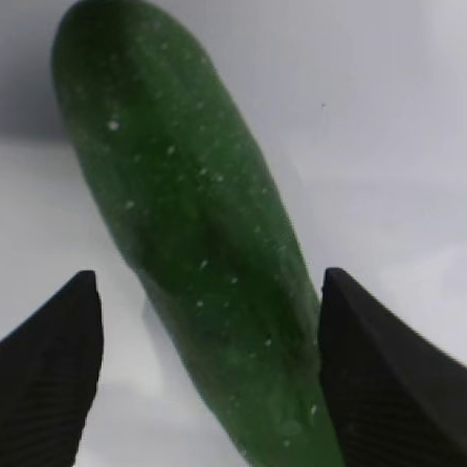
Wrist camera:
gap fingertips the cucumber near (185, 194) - 2.8cm.
